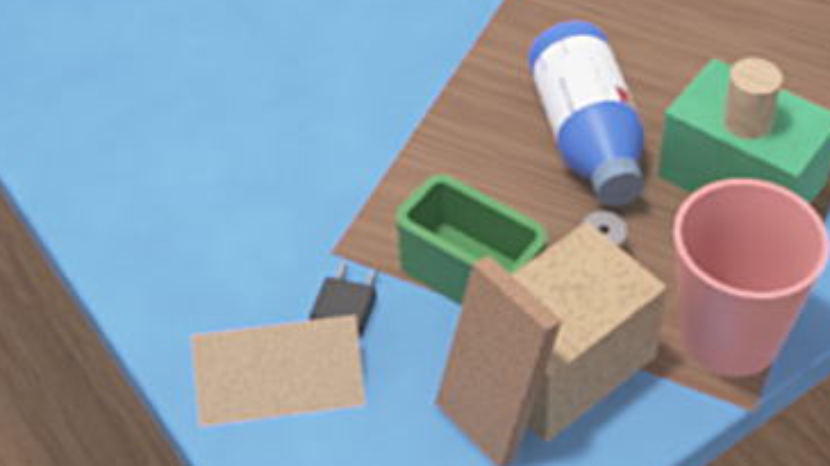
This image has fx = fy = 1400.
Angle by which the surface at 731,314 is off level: 82 deg
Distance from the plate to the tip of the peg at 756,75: 1.5 inches
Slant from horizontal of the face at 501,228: 89 deg
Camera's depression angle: 50 deg
